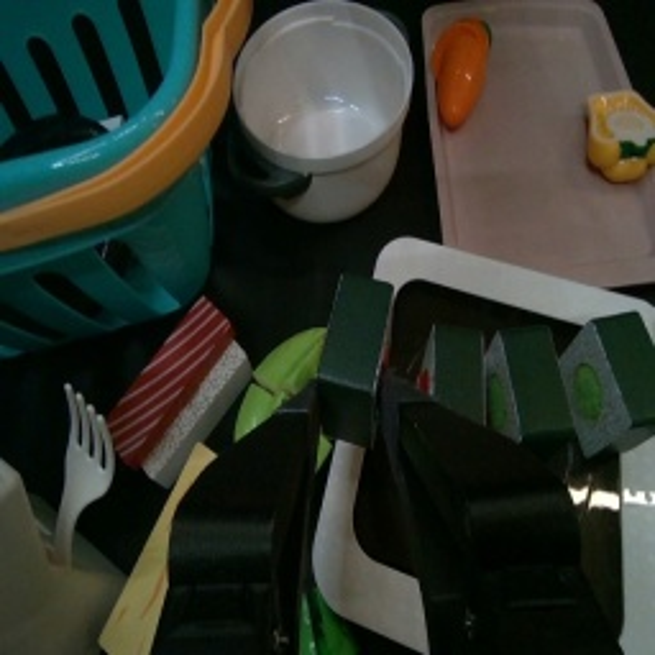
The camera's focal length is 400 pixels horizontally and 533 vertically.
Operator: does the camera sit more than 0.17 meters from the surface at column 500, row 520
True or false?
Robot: false
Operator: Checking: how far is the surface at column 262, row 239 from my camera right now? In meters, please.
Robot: 0.278 meters
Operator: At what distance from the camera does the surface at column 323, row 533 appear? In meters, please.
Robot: 0.185 meters
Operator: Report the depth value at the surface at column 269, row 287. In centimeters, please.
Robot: 26.5 centimeters
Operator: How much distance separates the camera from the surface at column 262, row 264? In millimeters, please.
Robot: 271 millimeters
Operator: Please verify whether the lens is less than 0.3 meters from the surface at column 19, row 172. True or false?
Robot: true
